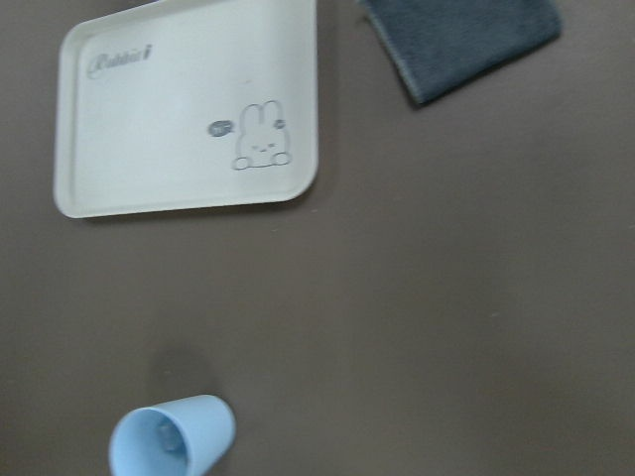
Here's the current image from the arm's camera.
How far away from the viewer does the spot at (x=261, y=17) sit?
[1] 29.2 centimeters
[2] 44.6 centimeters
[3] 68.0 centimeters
[2] 44.6 centimeters
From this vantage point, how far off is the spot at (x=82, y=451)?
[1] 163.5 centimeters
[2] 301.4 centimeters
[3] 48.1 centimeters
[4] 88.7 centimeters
[3] 48.1 centimeters
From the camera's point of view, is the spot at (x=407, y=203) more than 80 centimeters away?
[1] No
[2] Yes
[1] No
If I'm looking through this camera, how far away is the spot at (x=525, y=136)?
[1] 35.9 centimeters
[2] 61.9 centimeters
[1] 35.9 centimeters
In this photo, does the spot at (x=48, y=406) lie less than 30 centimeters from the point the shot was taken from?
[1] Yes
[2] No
[2] No
